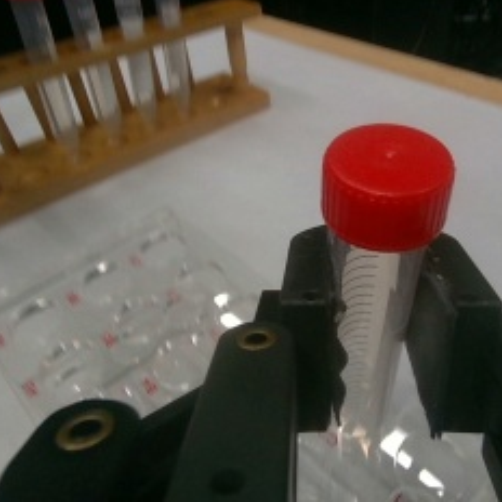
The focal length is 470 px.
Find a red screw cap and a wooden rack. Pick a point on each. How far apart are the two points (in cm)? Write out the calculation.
Red screw cap: pixel (390, 165), depth ≈ 6.0 cm
Wooden rack: pixel (5, 182), depth ≈ 31.3 cm
Gap in the image plane ≈ 22.4 cm
Depth gap = 31.3 - 6.0 = 25.3 cm
Distance = √(gap in the image plane² + depth gap²) = √(22.4² + 25.3²) = 33.8 cm
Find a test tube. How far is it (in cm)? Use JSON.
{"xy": [46, 50], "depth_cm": 28.5}
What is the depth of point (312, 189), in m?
0.325
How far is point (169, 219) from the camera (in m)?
0.303
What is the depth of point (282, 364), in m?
0.065
